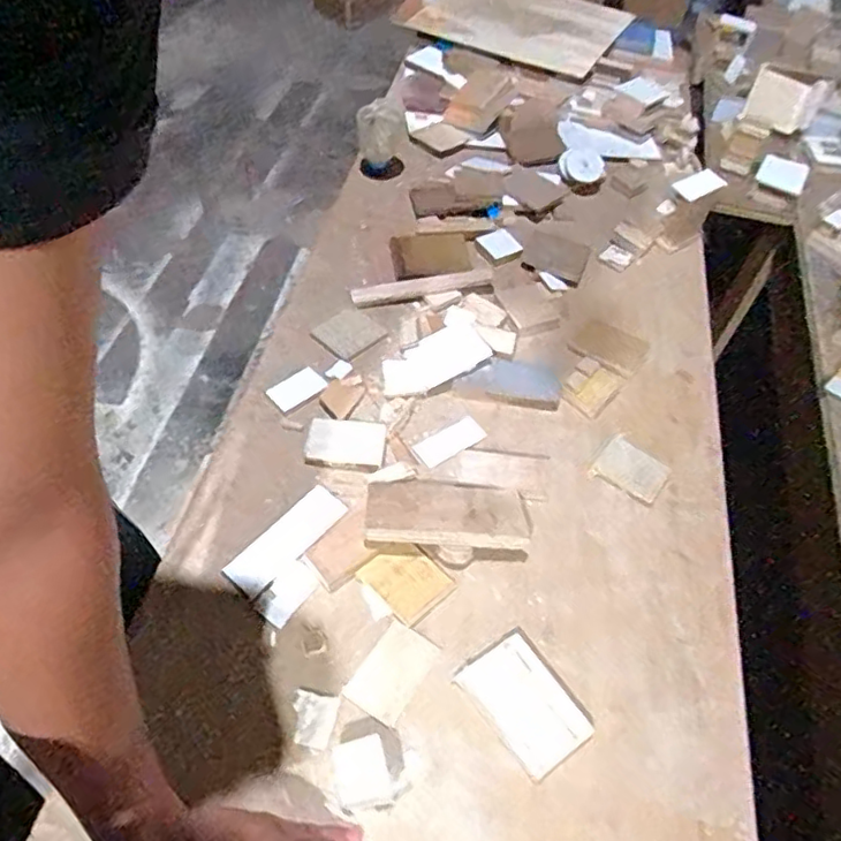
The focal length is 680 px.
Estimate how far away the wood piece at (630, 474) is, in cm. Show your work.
Endpoints: (600, 450), (661, 491)
Real size ≈ 7.7 cm
Size in the image = √((661 − 600)² + (491 − 450)²) = 73 px
Distance from the camera = focal length × real size / size in the image = 680 × 7.7 / 73 = 71.7 cm
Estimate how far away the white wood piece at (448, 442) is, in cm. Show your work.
Endpoints: (416, 460), (479, 425)
Real size ≈ 7.7 cm
Size in the image = √((479 − 416)² + (460 − 425)²) = 72 px
Distance from the camera = focal length × real size / size in the image = 680 × 7.7 / 72 = 72.7 cm
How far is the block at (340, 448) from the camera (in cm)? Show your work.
Endpoints: (305, 440), (385, 448)
Real size ≈ 8.4 cm
Size in the image = √((385 − 305)² + (448 − 440)²) = 80 px
Distance from the camera = focal length × real size / size in the image = 680 × 8.4 / 80 = 71.4 cm
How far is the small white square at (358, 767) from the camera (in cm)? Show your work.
Endpoints: (351, 740), (369, 807)
Real size ≈ 5.3 cm
Size in the image = √((369 − 351)² + (807 − 740)²) = 69 px
Distance from the camera = focal length × real size / size in the image = 680 × 5.3 / 69 = 52.2 cm
